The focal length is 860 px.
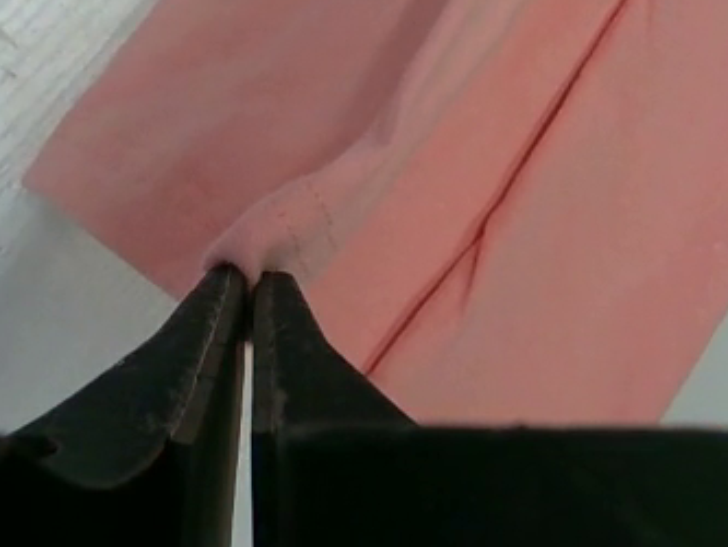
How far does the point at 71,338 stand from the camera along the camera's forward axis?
247mm

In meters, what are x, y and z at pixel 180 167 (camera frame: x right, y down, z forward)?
(-0.054, -0.031, 0.245)

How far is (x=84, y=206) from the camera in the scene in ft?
0.790

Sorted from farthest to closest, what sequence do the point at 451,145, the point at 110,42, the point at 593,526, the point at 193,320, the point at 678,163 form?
1. the point at 678,163
2. the point at 451,145
3. the point at 110,42
4. the point at 193,320
5. the point at 593,526

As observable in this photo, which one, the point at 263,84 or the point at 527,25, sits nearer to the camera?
the point at 263,84

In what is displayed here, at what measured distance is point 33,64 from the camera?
231mm

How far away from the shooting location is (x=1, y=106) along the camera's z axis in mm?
230

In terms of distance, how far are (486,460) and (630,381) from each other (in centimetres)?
29.3

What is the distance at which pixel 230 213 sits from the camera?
251 millimetres

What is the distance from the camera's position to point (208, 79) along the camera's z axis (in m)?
0.244

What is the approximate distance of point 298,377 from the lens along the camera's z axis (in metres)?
0.097

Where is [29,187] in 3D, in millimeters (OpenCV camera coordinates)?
(-96, -24, 235)

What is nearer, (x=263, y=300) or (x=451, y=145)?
(x=263, y=300)

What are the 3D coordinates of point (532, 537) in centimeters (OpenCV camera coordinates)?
(0.6, 1.0, 3.4)

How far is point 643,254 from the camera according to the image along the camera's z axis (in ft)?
1.008

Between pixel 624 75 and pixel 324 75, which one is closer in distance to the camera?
pixel 324 75

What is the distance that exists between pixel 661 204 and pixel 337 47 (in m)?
0.131

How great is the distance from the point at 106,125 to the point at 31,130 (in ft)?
0.069

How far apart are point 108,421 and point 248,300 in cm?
5.3

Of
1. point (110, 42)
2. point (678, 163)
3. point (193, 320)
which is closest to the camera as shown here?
point (193, 320)

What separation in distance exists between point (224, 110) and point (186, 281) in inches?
2.04

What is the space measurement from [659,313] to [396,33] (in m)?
0.139

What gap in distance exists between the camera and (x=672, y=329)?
316mm
